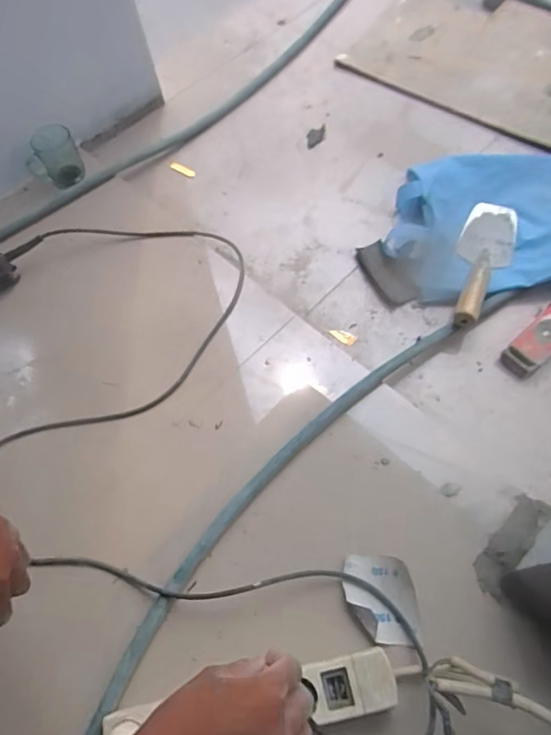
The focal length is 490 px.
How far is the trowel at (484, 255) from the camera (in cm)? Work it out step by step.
Endpoints: (494, 204), (463, 326)
Real size ≈ 21.3 cm
Size in the image = sqrt((494 - 463)^2 + (326 - 204)^2) = 126 px
Distance from the camera = focal length * real size / size in the image = 490 * 21.3 / 126 = 82.8 cm
